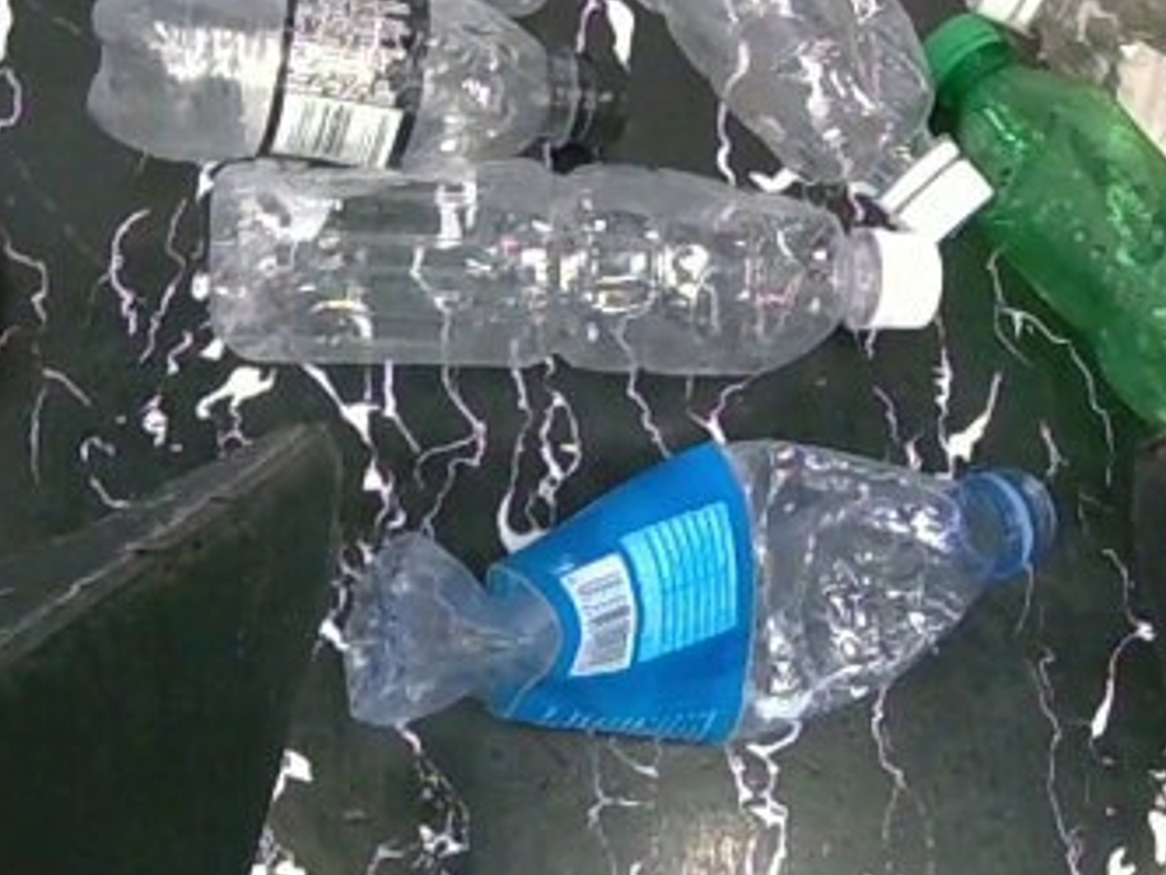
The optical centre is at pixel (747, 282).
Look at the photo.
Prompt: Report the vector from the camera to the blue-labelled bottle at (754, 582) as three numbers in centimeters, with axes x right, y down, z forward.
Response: (0.2, 7.9, 36.0)

